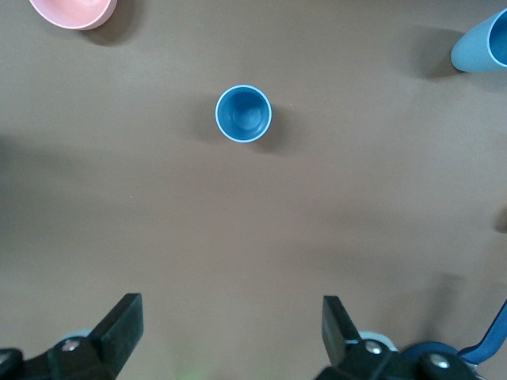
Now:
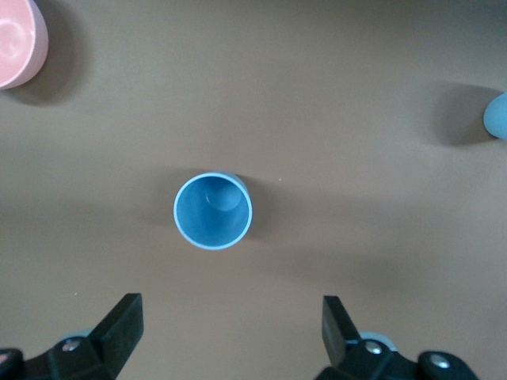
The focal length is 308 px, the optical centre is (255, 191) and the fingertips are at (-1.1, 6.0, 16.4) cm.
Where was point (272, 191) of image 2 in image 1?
[284, 114]
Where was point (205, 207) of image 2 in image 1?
[233, 123]
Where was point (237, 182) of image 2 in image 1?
[262, 93]
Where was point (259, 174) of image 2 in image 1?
[275, 100]
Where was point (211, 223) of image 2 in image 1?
[239, 132]
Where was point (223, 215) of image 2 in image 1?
[247, 131]
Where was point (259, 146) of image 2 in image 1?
[275, 77]
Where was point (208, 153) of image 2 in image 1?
[238, 81]
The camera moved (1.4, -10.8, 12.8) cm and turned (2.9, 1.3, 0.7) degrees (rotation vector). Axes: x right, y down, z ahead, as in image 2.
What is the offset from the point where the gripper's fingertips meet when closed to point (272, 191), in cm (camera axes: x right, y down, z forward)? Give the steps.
Match in image 1: (284, 114)
Lens distortion: small
Without the rotation = (284, 114) rotated by (-2.9, -1.3, -0.7) degrees = (276, 130)
Disparity in y = 130 - 191 = -61 px
Pixels from centre = 130 - 191 = -61 px
Depth = (focal length * move down - pixels from centre * move ahead) / disparity = (308 * (-10.8) - (-61) * 12.8) / (-61) = (-3326.4 - (-780.8)) / (-61) = -2545.6 / (-61) = 41.7 cm
Right of the camera = (x - centre x) * depth / focal length = (272 - 255) * 41.7 / 308 = 2.3 cm
Down from the camera = (y - centre y) * depth / focal length = (191 - 191) * 41.7 / 308 = 0.0 cm
From the fingertips = (right, down, depth) - fingertips = (2.3, 0.0, 41.7) - (-1.1, 6.0, 16.4) = (3.4, -6.0, 25.3) cm
Would closing now pinch that exact spot? no
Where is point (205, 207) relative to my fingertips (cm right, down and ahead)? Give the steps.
Match in image 1: (233, 123)
Lens distortion: small
Without the rotation = (233, 123) rotated by (-2.9, -1.3, -0.7) degrees = (225, 139)
Disparity in y = 139 - 207 = -68 px
Pixels from centre = 139 - 191 = -52 px
Depth = (focal length * move down - pixels from centre * move ahead) / disparity = (308 * (-10.8) - (-52) * 12.8) / (-68) = (-3326.4 - (-665.6)) / (-68) = -2660.8 / (-68) = 39.1 cm
Right of the camera = (x - centre x) * depth / focal length = (205 - 255) * 39.1 / 308 = -6.3 cm
Down from the camera = (y - centre y) * depth / focal length = (207 - 191) * 39.1 / 308 = 2.0 cm
From the fingertips = (right, down, depth) - fingertips = (-6.3, 2.0, 39.1) - (-1.1, 6.0, 16.4) = (-5.2, -4.0, 22.7) cm
Would closing now pinch that exact spot? no
